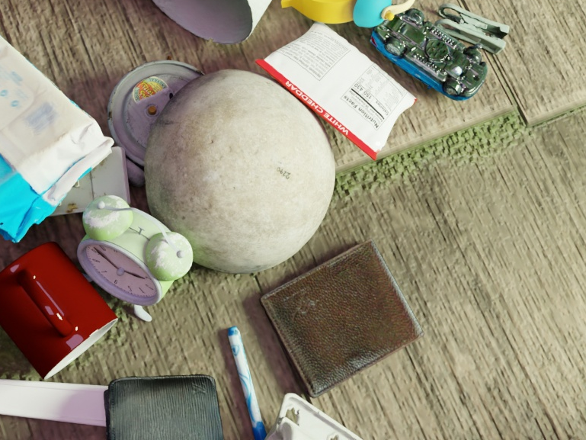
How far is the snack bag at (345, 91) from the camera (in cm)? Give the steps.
Edge pixels: (256, 59), (376, 158)
Real span: about 14.3 cm
Span in pixels = sqrt((376 - 256)^2 + (158 - 59)^2) = 156 px
Focal length: about 700 px
Depth = focal length * real span / span in pixels = 700 * 14.3 / 156 = 64.2 cm
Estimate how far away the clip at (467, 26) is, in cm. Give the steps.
Edge pixels: (437, 9), (507, 35)
Real span: about 7.7 cm
Span in pixels = sqrt((507 - 437)^2 + (35 - 9)^2) = 75 px
Depth = focal length * real span / span in pixels = 700 * 7.7 / 75 = 71.9 cm
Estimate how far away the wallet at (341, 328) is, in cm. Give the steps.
Edge pixels: (284, 347), (398, 286)
Real span: about 11.4 cm
Span in pixels = sqrt((398 - 284)^2 + (347 - 286)^2) = 129 px
Depth = focal length * real span / span in pixels = 700 * 11.4 / 129 = 61.9 cm
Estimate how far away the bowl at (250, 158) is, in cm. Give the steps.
Edge pixels: (239, 69), (239, 273)
Real span: about 17.0 cm
Span in pixels = 273 - 69 = 204 px
Depth = focal length * real span / span in pixels = 700 * 17.0 / 204 = 58.3 cm
